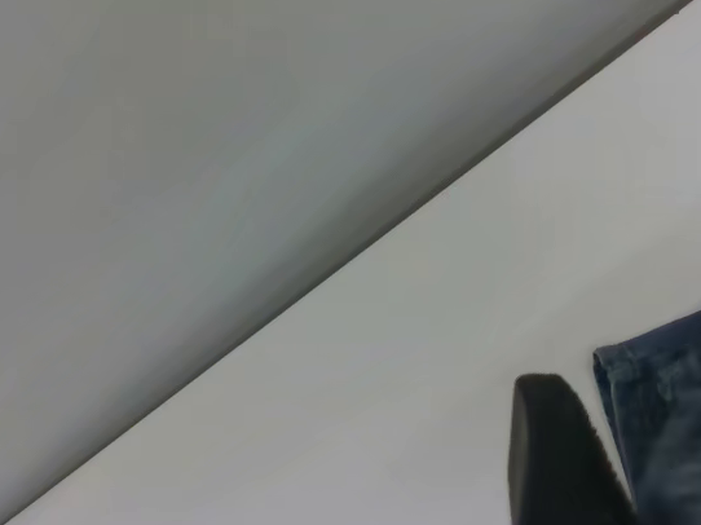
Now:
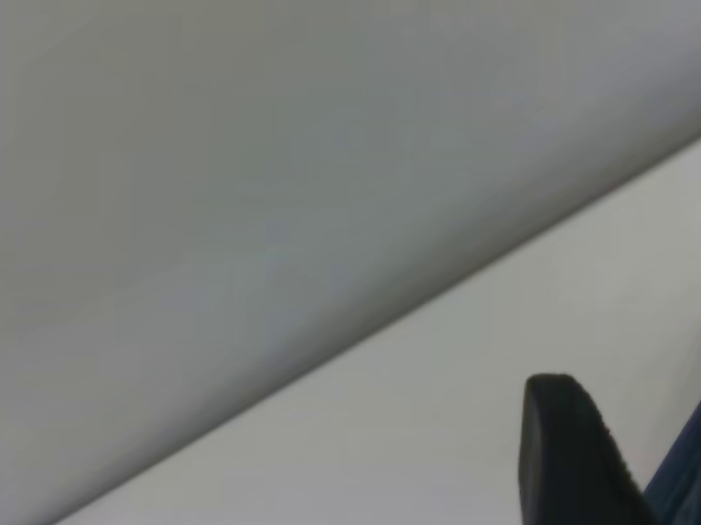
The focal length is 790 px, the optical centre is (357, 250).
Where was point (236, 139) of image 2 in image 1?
[50, 88]
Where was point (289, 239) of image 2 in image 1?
[164, 202]
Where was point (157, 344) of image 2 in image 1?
[33, 344]
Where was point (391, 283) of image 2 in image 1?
[307, 232]
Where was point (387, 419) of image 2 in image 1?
[316, 394]
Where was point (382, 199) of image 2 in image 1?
[271, 138]
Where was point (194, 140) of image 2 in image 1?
out of view
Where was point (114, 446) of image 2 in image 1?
[19, 457]
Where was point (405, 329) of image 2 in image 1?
[328, 284]
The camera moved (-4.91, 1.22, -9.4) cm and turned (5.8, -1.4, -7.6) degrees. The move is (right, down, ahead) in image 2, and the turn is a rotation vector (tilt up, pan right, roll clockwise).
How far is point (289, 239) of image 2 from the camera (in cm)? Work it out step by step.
Match in image 1: (164, 202)
Lens distortion: small
Without the rotation = (164, 202) rotated by (-5.8, 1.4, 7.6) degrees = (187, 258)
Shift in x = 187 - 289 = -102 px
Pixels from centre = 187 - 357 = -170 px
Depth = (focal length × move right - pixels from centre × move ahead) / shift = (790 × (-4.91) - (-170) × (-9.4)) / (-102) = (-3878.9 - 1598) / (-102) = -5476.9 / (-102) = 53.7 cm
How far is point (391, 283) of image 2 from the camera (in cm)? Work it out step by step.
Match in image 1: (307, 232)
Lens distortion: small
Without the rotation = (307, 232) rotated by (-5.8, 1.4, 7.6) degrees = (324, 307)
Shift in x = 324 - 391 = -67 px
Pixels from centre = 324 - 357 = -33 px
Depth = (focal length × move right - pixels from centre × move ahead) / shift = (790 × (-4.91) - (-33) × (-9.4)) / (-67) = (-3878.9 - 310.2) / (-67) = -4189.1 / (-67) = 62.5 cm
